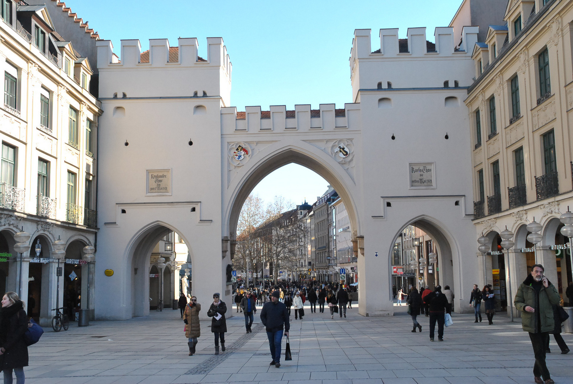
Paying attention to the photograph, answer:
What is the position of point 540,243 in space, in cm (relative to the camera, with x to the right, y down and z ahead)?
(831, 169, 1925)

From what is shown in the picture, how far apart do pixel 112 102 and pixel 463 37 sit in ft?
55.6

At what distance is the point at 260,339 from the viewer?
57.5ft

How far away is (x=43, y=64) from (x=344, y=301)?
15.4 metres

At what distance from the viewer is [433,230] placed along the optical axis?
30172mm

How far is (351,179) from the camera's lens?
27.3 meters

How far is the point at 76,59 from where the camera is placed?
26.1 m

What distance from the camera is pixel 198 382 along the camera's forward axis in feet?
31.4

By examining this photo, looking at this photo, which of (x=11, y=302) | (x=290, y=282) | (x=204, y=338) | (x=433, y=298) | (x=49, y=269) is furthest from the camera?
(x=290, y=282)

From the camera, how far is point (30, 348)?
15.5 m

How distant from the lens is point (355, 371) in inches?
408

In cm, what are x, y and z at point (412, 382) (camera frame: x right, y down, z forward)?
(193, 291, 897)

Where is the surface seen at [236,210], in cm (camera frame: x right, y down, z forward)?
(-251, 93, 2923)

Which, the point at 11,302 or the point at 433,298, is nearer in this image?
the point at 11,302

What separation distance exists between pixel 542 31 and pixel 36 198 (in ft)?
61.1

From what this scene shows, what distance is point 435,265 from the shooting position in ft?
122

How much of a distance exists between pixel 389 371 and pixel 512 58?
615 inches

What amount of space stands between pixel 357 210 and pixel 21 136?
47.3ft

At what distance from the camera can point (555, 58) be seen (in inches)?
728

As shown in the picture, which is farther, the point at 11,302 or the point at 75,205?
the point at 75,205

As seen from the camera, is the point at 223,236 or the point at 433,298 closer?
the point at 433,298

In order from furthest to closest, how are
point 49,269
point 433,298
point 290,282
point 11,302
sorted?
point 290,282, point 49,269, point 433,298, point 11,302

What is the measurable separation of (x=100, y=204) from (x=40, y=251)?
5562mm
